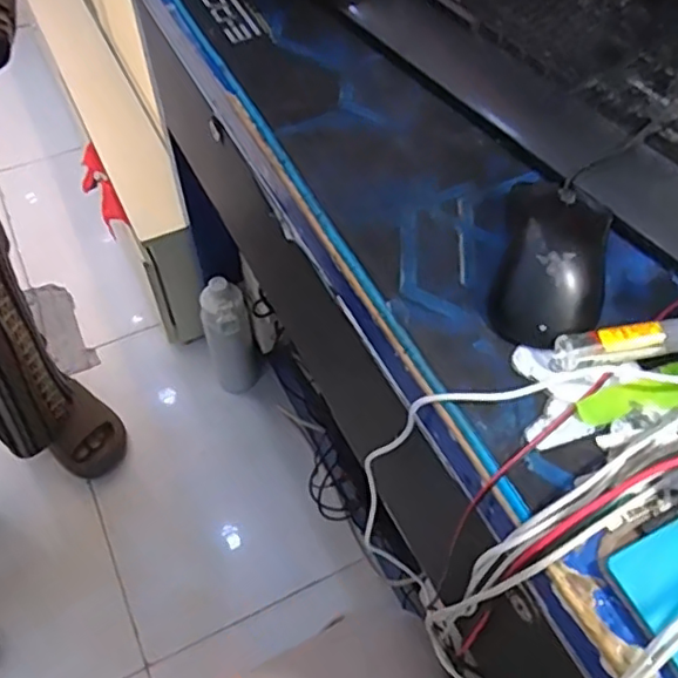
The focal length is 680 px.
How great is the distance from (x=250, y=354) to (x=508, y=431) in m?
0.973

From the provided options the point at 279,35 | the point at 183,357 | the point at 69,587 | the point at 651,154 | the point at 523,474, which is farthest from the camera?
the point at 183,357

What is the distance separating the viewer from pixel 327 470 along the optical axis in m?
1.088

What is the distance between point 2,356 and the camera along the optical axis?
933 mm

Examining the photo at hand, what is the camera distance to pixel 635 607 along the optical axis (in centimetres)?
32.3

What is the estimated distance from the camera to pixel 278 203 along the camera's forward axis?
539mm

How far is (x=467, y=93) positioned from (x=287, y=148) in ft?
0.490

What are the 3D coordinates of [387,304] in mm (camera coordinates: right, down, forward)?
(31, -22, 434)

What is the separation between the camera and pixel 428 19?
569 millimetres

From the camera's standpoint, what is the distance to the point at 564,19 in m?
0.551

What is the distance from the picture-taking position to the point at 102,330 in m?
1.809

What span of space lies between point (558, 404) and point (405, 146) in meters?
0.236

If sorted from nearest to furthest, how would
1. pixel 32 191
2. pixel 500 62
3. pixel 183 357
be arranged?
pixel 500 62
pixel 183 357
pixel 32 191

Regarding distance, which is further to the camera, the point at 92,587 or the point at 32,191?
the point at 32,191

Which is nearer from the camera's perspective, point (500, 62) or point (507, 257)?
point (507, 257)

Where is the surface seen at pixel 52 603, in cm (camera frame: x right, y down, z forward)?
(-51.8, 47.8, 122.6)

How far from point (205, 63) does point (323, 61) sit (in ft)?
0.340

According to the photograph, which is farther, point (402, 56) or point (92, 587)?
point (92, 587)

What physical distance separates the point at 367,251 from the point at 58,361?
1.090 metres

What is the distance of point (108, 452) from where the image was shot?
124.5 cm

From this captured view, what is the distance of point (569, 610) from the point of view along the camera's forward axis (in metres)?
0.341

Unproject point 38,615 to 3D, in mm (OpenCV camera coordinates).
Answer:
(-539, 495, 1217)

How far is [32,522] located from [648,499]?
1157mm
